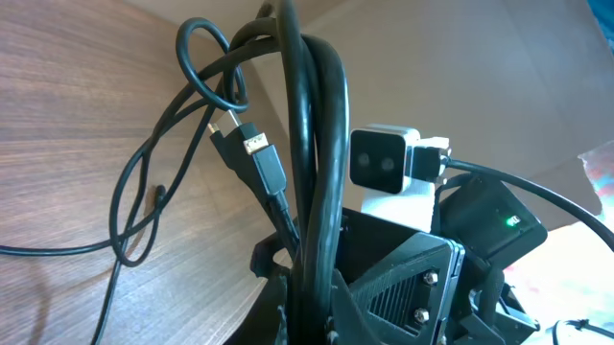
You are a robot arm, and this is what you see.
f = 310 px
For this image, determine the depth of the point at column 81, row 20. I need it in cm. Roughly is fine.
40 cm
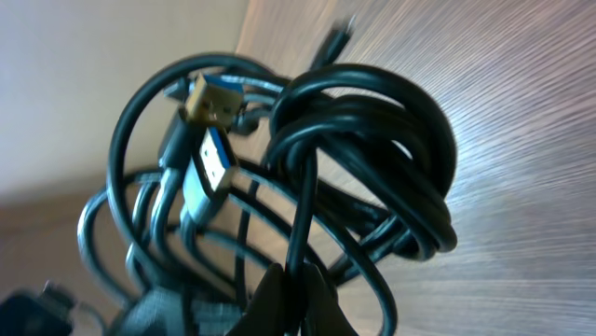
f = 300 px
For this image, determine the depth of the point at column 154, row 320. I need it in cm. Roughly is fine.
14 cm
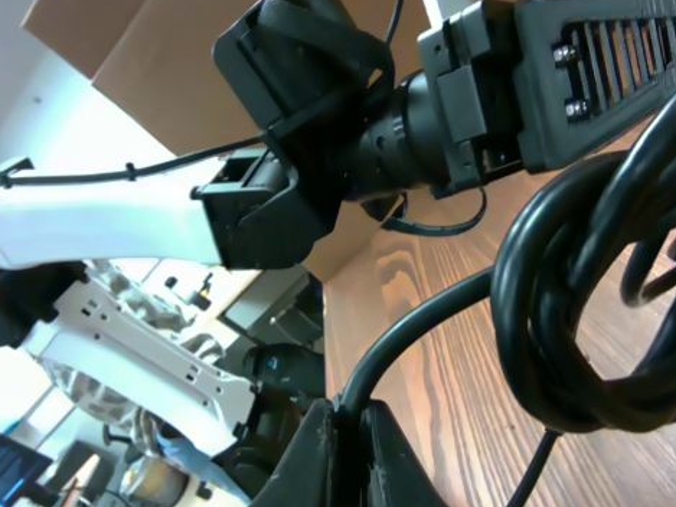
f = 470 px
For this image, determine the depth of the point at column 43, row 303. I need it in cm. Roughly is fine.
37 cm
